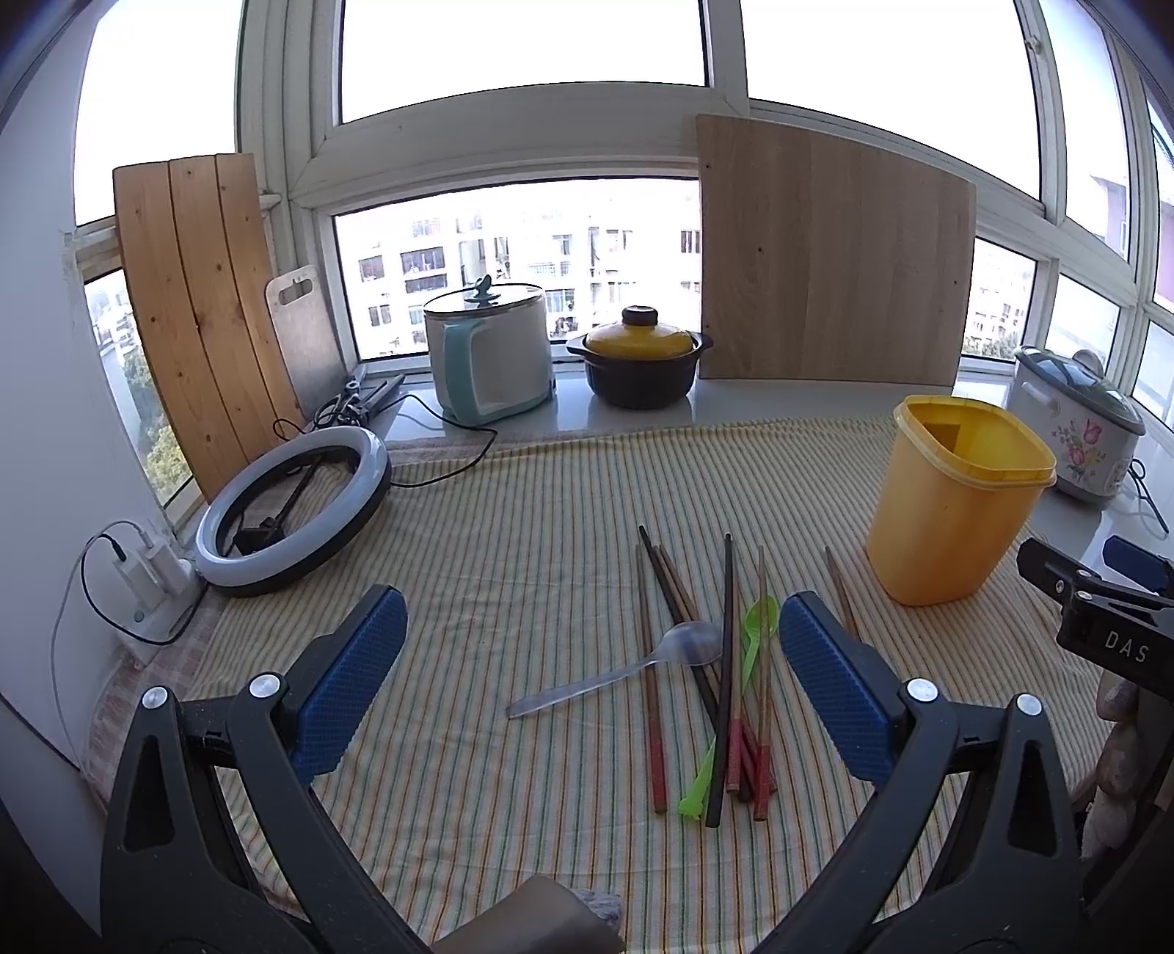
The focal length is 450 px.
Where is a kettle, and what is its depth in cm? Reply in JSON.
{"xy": [492, 353], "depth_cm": 50.4}
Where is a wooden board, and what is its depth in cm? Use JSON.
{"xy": [830, 250], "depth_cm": 55.4}
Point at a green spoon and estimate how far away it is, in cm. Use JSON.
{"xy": [745, 661], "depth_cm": 26.6}
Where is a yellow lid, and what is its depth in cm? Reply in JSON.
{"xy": [638, 341], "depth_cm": 54.1}
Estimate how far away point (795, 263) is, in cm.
56.8
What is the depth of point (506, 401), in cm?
55.2
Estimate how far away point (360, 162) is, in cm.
48.9
